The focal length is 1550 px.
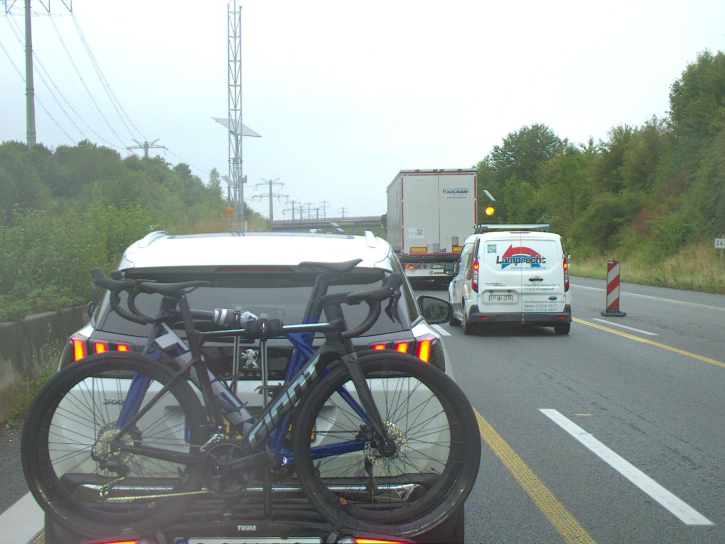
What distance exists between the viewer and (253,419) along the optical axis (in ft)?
19.4

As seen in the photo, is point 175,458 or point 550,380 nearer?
point 175,458

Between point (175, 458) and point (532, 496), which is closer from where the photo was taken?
point (175, 458)

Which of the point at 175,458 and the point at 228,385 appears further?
the point at 228,385

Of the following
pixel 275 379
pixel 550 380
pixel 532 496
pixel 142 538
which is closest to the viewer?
pixel 142 538

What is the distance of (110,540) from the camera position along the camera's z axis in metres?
5.51

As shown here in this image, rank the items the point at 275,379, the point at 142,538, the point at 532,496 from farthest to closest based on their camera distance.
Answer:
the point at 532,496
the point at 275,379
the point at 142,538

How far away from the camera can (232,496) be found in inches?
217

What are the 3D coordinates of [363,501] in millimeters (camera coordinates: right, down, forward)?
(5, 890, 6069)

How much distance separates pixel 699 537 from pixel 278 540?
11.0 ft

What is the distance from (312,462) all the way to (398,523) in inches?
21.1

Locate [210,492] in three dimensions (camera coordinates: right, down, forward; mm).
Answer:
(-542, 779, 5532)

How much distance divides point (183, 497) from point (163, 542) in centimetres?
45

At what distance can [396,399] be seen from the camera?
623cm

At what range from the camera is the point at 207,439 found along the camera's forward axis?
5.79 metres

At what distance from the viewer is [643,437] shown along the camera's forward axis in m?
12.5

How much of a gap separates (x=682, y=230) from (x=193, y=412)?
2944 inches

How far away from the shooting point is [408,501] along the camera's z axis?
6.07m

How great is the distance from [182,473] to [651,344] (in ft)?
61.3

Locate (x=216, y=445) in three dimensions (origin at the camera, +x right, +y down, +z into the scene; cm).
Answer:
(-53, 63, 567)

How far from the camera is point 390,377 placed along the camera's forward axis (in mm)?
5638

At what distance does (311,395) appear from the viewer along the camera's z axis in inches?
220

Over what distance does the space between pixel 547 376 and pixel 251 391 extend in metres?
12.5
